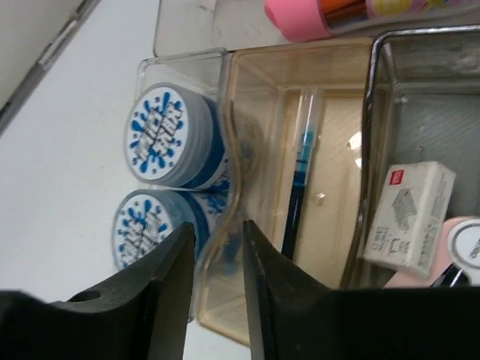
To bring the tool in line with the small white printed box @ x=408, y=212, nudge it right.
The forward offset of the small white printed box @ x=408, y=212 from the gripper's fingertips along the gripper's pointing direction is 1.9 cm.
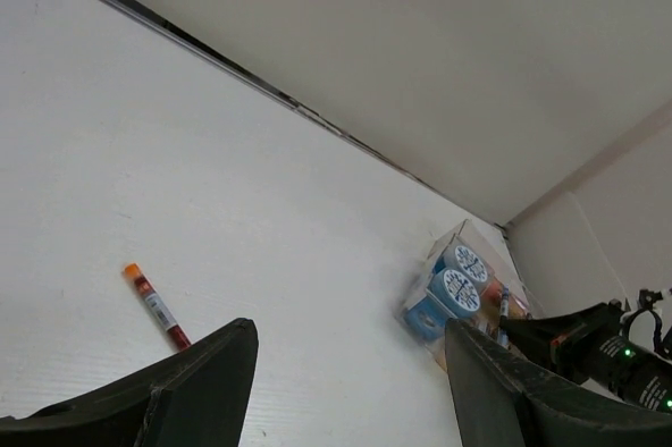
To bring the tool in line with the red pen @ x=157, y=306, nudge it left.
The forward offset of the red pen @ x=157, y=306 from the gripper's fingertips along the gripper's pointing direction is 11.0 cm.
